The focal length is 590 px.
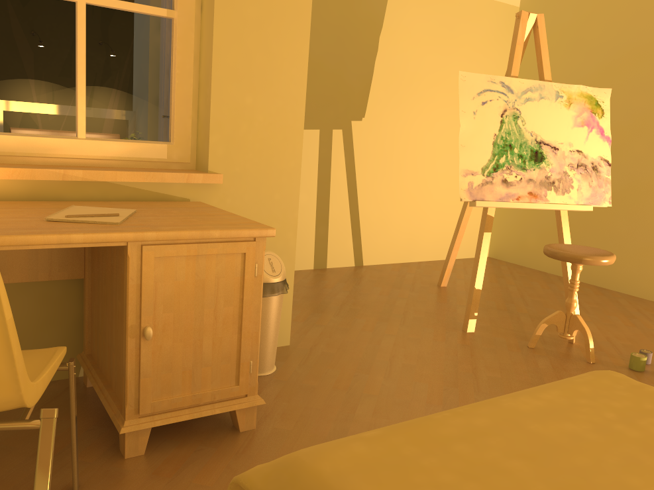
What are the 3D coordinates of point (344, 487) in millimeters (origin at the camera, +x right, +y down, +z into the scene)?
(30, 426, 1035)

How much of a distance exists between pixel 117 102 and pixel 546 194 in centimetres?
237

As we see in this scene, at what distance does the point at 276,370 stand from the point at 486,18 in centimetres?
390

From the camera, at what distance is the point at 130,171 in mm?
2303

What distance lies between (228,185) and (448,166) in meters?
3.05

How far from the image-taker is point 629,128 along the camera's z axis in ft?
14.7

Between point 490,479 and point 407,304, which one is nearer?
point 490,479

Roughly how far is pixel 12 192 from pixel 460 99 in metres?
2.27

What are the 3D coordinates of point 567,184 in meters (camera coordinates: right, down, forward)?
(1.42, -0.36, 3.46)

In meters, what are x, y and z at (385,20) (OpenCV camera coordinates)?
(0.45, -1.73, 4.53)

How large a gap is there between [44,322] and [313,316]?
5.00 ft

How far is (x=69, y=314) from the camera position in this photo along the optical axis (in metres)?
2.31

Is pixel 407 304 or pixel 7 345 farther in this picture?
pixel 407 304

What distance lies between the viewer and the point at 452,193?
5268 mm

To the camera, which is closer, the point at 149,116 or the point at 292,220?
the point at 149,116

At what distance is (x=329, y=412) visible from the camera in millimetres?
2231

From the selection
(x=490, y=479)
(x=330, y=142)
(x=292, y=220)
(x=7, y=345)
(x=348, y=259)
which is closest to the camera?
(x=490, y=479)

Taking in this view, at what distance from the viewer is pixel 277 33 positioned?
2559 mm

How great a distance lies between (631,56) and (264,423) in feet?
13.2

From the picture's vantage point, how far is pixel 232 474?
1785 mm

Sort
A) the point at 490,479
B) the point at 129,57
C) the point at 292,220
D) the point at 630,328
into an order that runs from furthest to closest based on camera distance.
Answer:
the point at 630,328
the point at 292,220
the point at 129,57
the point at 490,479

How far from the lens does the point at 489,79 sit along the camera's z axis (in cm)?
331

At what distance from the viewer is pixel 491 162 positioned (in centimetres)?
330
